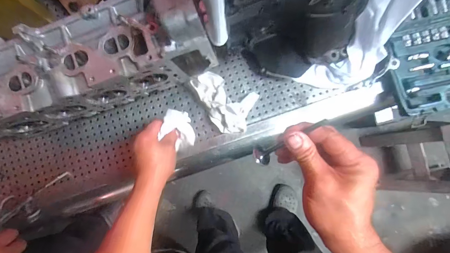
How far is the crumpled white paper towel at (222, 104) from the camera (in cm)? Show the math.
Edges: (189, 81), (250, 111)
Physical span ≈ 15.1 cm
Span in the image = √((250 - 189)² + (111 - 81)²) = 68 px
Focal length ≈ 260 px
Depth = focal length · physical span / span in the image = 260 · 15.1 / 68 = 57.7 cm
